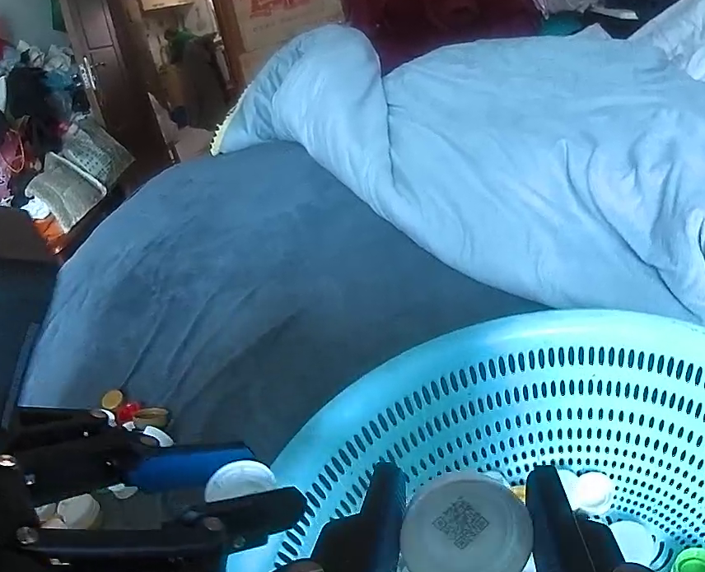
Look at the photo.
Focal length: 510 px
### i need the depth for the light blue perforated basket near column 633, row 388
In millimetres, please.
Its depth is about 295 millimetres.

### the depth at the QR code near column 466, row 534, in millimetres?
The QR code near column 466, row 534 sits about 102 millimetres away.

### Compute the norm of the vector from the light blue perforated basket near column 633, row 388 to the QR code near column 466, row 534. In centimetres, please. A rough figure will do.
They're about 25 centimetres apart.

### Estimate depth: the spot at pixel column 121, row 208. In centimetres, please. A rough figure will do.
Maybe 125 centimetres.

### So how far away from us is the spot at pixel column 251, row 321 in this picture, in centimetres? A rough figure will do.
Its depth is about 62 centimetres.

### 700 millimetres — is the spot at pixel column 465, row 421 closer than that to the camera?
yes

